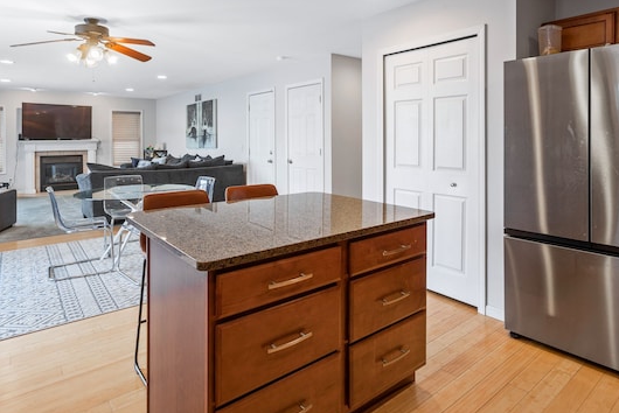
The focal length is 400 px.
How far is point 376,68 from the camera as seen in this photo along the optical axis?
3.73 m

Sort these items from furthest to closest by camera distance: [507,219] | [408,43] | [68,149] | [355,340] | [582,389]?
[68,149] > [408,43] > [507,219] > [582,389] > [355,340]

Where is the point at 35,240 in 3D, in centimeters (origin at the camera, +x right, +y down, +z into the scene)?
(-345, 43, 499)

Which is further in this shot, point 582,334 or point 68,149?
point 68,149

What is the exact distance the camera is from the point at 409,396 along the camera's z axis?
2041 millimetres

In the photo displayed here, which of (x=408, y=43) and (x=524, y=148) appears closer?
(x=524, y=148)

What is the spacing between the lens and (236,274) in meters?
1.24

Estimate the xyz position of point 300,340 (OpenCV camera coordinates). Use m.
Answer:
(-0.03, 0.47, 1.44)

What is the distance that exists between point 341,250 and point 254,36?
12.3 feet

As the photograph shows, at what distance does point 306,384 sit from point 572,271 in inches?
70.0

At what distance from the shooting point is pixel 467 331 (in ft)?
9.11

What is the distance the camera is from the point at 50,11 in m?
3.57

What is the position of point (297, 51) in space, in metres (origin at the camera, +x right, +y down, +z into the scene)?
(-0.17, -2.09, 5.34)

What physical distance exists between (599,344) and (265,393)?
6.53 ft

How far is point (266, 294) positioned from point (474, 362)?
5.39ft

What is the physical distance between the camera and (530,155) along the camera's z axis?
250cm

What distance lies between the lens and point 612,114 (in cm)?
216

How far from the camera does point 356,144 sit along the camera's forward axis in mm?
5831

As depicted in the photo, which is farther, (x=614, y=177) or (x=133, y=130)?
(x=133, y=130)

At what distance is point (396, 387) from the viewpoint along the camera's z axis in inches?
81.2

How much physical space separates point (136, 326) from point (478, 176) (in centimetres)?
268

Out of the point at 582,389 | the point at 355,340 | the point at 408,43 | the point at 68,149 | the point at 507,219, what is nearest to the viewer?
the point at 355,340

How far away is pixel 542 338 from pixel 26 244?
17.6 ft
